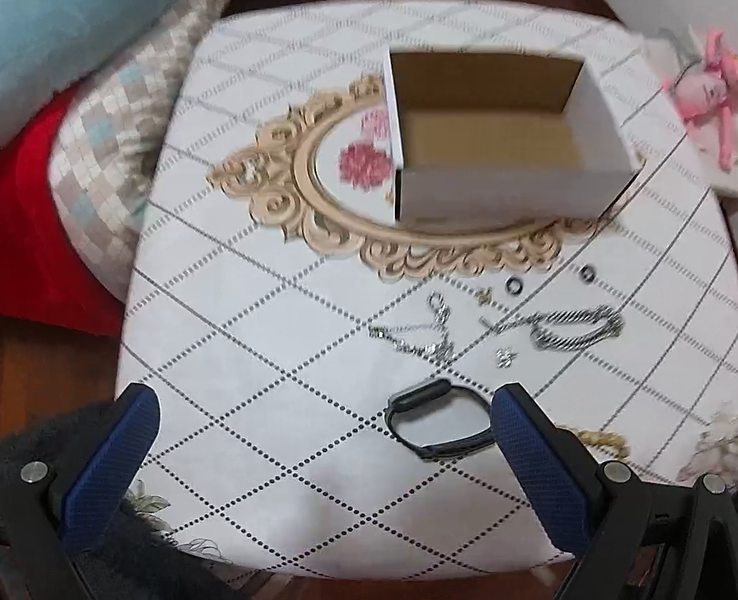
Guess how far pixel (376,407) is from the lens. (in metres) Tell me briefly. Pixel (376,407) sits 0.260 metres from the camera.
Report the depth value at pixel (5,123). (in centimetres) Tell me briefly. Seen from the camera, pixel (5,123) lies at a depth of 24.7 centimetres.
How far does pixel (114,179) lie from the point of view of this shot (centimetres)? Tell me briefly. Relative to the camera, pixel (114,179) sits at a depth of 32.0 centimetres.
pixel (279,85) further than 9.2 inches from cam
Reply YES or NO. YES
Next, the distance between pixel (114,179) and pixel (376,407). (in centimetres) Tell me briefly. As the crow flies, pixel (114,179) to pixel (376,407) is 31.8 centimetres.
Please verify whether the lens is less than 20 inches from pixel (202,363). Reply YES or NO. YES
